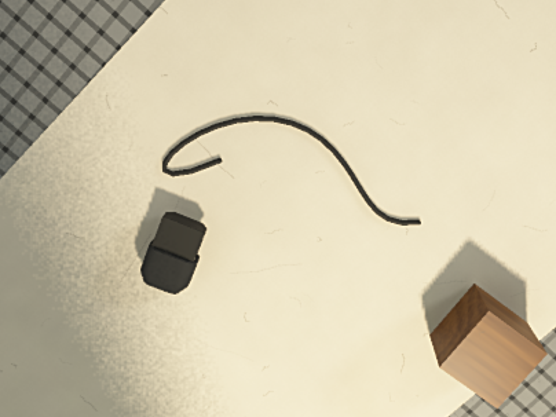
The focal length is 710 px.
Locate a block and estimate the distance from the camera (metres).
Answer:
[486,346], 0.361 metres

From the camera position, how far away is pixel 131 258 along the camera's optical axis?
40.6 cm

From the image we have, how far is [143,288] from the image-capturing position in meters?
0.410

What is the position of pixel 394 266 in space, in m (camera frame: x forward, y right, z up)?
(0.395, 0.065, -0.032)

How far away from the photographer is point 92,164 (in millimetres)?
394

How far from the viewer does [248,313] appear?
40.9 centimetres

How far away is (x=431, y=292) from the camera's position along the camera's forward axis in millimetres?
398

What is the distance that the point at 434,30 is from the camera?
1.188 ft

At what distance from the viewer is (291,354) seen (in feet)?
1.357

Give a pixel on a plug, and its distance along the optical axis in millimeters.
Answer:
(174, 253), 385 millimeters

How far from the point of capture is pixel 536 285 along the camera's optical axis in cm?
39.2

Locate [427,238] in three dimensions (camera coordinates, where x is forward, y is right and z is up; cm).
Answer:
(39.0, 8.3, -1.7)
